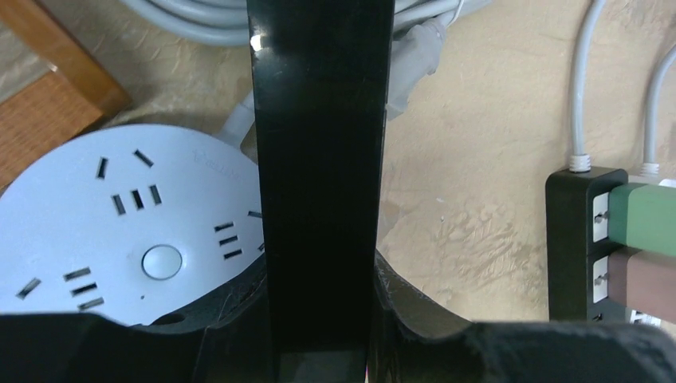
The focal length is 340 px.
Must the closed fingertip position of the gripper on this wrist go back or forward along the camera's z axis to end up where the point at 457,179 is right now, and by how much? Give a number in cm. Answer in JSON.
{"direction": "forward", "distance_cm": 7.8}

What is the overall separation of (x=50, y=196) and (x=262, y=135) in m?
0.096

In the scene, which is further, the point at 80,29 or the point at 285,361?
the point at 80,29

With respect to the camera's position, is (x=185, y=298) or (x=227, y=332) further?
(x=185, y=298)

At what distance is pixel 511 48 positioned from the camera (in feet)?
0.750

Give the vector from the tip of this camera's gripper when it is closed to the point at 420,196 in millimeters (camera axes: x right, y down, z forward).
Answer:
(56, -24, 68)

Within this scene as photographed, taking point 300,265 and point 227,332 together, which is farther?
point 300,265

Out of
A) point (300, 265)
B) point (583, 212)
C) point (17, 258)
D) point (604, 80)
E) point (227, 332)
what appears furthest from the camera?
point (604, 80)

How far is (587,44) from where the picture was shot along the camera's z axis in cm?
24.8

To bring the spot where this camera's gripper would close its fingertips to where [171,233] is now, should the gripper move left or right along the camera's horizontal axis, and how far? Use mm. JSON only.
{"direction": "left", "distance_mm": 61}

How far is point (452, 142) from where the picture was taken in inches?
8.65

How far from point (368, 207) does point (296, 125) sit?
1.11 inches

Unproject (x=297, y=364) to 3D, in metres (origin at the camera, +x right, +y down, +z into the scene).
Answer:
(-0.015, 0.054, 0.109)

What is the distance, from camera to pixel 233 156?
146 millimetres

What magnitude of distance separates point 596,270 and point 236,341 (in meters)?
0.279

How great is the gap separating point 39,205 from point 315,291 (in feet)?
0.345

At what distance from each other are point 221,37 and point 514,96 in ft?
0.636

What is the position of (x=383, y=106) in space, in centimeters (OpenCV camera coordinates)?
(0.9, -2.1, 8.1)

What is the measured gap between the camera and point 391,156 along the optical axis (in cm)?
20.3

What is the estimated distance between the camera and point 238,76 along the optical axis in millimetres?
163

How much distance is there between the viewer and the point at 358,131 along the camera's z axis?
82 mm

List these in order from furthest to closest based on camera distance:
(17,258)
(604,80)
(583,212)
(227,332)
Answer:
(604,80), (583,212), (17,258), (227,332)

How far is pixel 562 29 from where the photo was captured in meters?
0.245

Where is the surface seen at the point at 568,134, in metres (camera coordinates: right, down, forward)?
(0.175, -0.047, 0.264)

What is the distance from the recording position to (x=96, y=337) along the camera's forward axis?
35 millimetres

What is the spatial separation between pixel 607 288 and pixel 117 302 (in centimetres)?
31.9

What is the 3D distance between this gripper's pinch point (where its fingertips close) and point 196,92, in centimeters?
9.4
